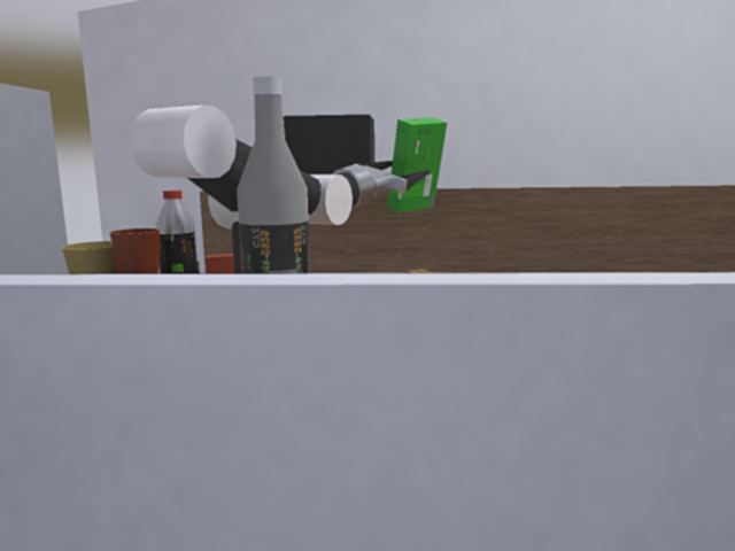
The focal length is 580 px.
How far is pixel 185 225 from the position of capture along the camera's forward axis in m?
0.948

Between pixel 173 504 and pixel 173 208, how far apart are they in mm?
762

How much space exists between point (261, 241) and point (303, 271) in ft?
0.191

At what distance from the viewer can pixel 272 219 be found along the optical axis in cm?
60.7

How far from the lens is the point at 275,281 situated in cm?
23.2

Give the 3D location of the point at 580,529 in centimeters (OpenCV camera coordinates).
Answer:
(8.8, 10.5, 24.1)

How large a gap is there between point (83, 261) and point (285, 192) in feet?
1.407

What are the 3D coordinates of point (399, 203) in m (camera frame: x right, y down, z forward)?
(0.062, -0.140, 1.135)

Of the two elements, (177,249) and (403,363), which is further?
(177,249)

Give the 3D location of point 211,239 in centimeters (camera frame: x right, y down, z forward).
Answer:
(-34.6, -8.0, 129.2)

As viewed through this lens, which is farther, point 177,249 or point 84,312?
point 177,249

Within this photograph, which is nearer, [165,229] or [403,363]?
[403,363]

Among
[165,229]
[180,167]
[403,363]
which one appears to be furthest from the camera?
[165,229]

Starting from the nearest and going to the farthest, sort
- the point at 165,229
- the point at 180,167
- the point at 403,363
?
the point at 403,363 < the point at 180,167 < the point at 165,229

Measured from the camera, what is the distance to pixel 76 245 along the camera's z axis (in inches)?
36.18

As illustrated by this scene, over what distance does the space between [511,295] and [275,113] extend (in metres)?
0.453

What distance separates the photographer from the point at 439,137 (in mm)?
1115

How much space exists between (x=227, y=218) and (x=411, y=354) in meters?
0.546

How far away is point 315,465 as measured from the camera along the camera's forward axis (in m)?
0.242

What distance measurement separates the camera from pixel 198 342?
0.766 ft

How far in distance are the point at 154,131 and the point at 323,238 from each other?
68.5 centimetres

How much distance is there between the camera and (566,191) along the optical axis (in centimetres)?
122.6

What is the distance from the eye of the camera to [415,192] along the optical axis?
1141mm
